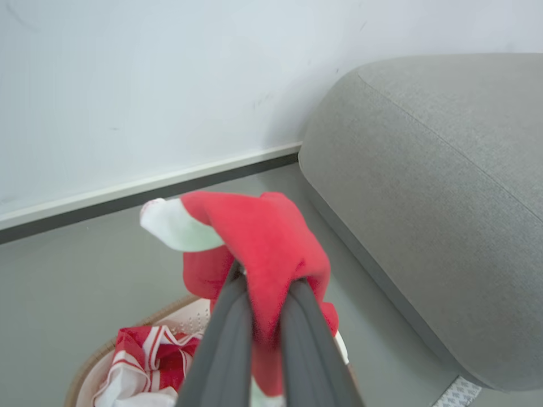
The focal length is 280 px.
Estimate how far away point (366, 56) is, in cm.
63.8
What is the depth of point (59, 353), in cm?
42.9
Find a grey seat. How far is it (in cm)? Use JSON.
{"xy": [460, 153], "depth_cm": 36.0}
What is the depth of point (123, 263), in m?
0.54
